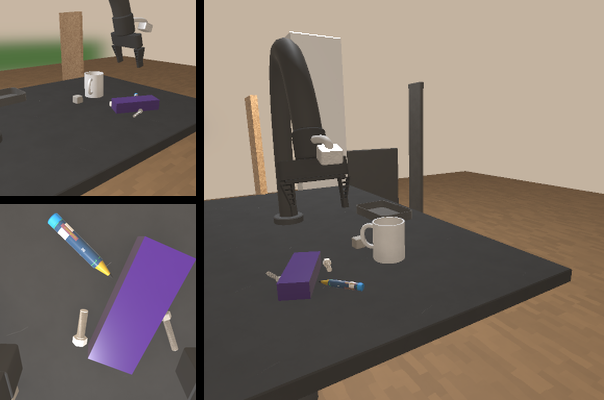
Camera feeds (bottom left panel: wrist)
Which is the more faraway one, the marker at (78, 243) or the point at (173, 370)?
the point at (173, 370)
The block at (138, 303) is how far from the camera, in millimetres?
~216 millimetres
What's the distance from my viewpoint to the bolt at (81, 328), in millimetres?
~245 millimetres
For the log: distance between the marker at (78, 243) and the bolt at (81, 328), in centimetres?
~10 centimetres
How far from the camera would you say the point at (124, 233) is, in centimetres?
~23 centimetres
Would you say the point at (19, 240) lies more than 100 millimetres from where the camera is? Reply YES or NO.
YES
